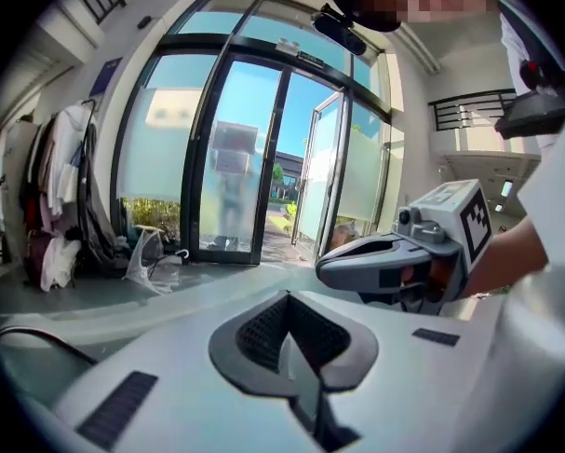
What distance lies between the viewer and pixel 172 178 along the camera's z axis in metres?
1.096

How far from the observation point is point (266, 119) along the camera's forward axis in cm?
117.3

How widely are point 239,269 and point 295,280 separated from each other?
586mm

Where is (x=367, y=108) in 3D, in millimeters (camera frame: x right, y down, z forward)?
(1144, -1624, 1410)

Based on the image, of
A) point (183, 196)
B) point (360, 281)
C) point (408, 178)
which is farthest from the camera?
point (408, 178)

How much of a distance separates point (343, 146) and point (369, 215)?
1041mm

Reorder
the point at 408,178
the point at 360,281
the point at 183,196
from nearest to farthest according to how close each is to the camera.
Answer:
1. the point at 360,281
2. the point at 183,196
3. the point at 408,178

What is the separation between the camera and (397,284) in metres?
0.098

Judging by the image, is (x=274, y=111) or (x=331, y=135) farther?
(x=331, y=135)

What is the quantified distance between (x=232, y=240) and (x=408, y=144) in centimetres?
255.6

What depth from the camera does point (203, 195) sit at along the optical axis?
121.3 cm

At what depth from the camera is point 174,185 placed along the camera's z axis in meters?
1.118

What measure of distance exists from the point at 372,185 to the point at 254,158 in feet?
5.213

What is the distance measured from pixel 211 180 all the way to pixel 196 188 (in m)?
0.160

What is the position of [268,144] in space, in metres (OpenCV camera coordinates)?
(-0.137, -0.787, 1.234)

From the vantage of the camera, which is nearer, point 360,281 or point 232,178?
point 360,281

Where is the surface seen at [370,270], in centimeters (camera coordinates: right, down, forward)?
(7.6, 3.9, 10.7)

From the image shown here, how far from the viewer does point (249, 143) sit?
1.197 metres

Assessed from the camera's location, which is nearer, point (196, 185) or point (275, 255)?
point (196, 185)

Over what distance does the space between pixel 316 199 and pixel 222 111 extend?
4.688 feet

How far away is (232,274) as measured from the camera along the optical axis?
1288 mm

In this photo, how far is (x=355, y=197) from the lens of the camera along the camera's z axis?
65.98 inches

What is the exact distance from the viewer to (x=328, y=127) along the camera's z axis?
156.4 centimetres
